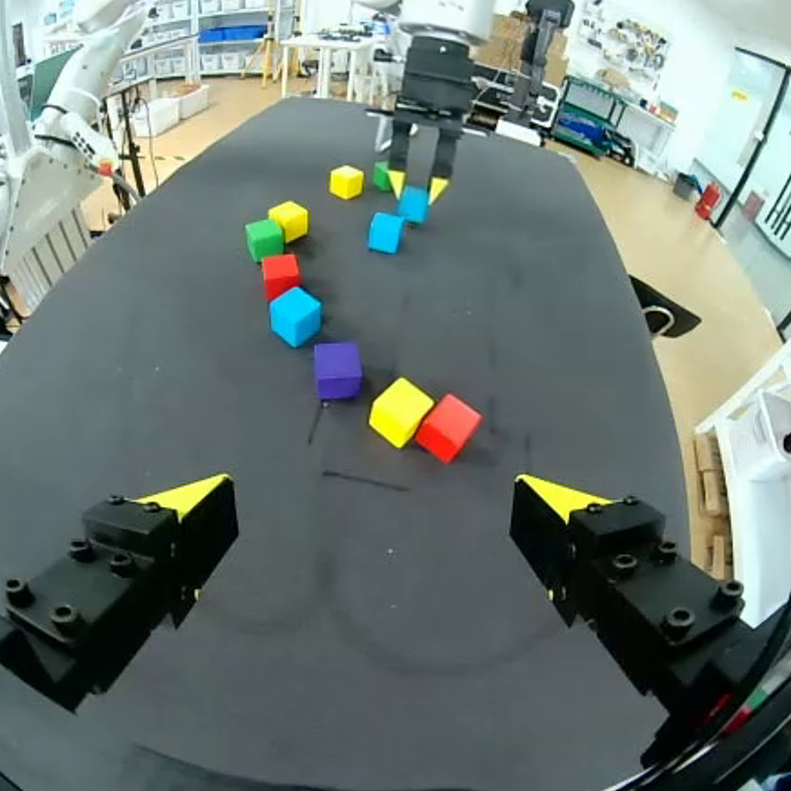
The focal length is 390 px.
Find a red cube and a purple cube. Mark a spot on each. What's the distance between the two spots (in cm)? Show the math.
Red cube: pixel (442, 433), depth ≈ 24.2 cm
Purple cube: pixel (337, 359), depth ≈ 26.7 cm
Gap in the image plane ≈ 8.5 cm
Depth gap = 26.7 − 24.2 = 2.5 cm
Straight-line distance = √(gap in the image plane² + depth gap²) = √(8.5² + 2.5²) = 8.9 cm
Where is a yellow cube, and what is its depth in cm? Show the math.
Pixel: (399, 410)
Edges: (381, 436), (417, 388)
Size in pixels = √((417 − 381)² + (436 − 388)²) = 60 px
True size ≈ 4.2 cm
Distance = focal length × true size ÷ size in pixels = 390 × 4.2 ÷ 60 = 27.3 cm
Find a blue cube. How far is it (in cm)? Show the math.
Pixel: (293, 310)
Edges: (278, 299), (314, 335)
Size in pixels = √((314 − 278)² + (335 − 299)²) = 51 px
True size ≈ 4.1 cm
Distance = focal length × true size ÷ size in pixels = 390 × 4.1 ÷ 51 = 31.4 cm
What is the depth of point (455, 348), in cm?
32.9
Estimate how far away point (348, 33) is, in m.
1.961
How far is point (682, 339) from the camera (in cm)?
161.2
